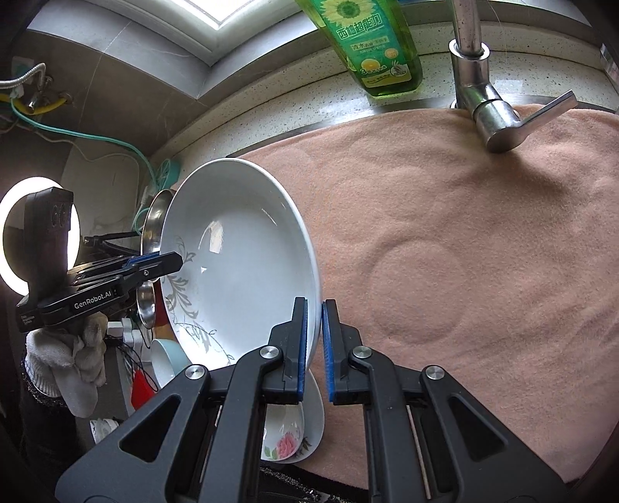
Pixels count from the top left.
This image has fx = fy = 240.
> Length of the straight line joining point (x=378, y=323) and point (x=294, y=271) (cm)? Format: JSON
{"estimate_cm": 9.7}
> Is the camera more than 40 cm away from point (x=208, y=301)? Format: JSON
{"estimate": false}
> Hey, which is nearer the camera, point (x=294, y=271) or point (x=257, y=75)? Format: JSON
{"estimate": "point (x=294, y=271)"}
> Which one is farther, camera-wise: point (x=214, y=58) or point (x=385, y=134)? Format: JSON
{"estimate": "point (x=214, y=58)"}
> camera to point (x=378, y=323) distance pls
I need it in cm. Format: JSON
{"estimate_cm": 19.3}
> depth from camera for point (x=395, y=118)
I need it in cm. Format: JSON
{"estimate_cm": 20.9}
